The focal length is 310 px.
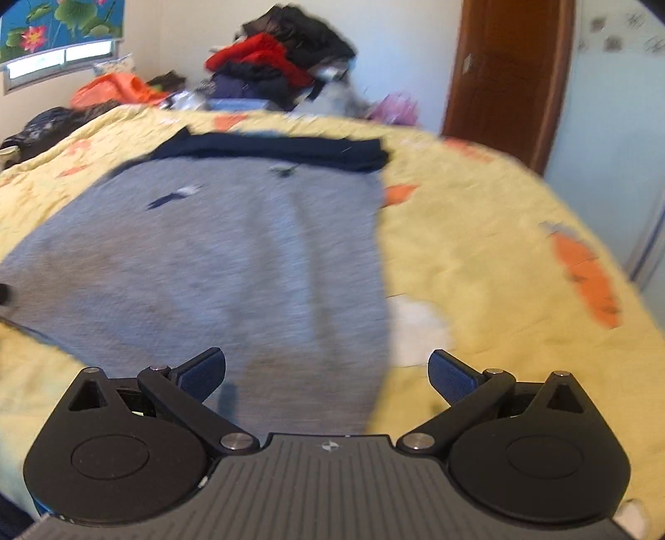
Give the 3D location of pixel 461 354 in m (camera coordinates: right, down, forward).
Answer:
(0.089, 0.051, 0.190)

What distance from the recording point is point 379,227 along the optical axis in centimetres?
30.6

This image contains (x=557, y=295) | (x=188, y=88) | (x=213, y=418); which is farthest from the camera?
(x=188, y=88)

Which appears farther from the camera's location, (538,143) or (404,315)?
(538,143)

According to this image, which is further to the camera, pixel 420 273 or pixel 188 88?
pixel 188 88

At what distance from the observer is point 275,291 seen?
0.216 m

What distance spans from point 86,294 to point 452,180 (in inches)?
20.04

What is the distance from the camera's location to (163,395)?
0.071 metres

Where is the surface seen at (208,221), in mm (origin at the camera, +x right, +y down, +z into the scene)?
(-119, -57, 287)

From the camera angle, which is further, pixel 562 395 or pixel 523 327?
pixel 523 327

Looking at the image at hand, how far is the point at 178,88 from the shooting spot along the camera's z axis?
216.4 centimetres

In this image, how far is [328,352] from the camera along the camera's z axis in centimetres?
18.1

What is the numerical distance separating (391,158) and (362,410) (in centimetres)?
48.1

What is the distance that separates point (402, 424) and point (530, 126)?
104.59 inches

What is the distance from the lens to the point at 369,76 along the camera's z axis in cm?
202.4

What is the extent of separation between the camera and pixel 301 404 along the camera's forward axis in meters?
0.152

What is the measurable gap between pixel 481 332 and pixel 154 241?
288 millimetres

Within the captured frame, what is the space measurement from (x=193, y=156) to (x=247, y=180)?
162 mm

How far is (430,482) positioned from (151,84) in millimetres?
3117

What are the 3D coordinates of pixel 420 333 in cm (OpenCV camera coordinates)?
(6.2, 3.7, 20.1)

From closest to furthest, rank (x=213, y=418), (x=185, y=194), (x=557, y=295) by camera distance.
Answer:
(x=213, y=418)
(x=557, y=295)
(x=185, y=194)

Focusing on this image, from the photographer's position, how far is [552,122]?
38.33 inches

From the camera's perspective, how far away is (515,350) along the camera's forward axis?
192 millimetres
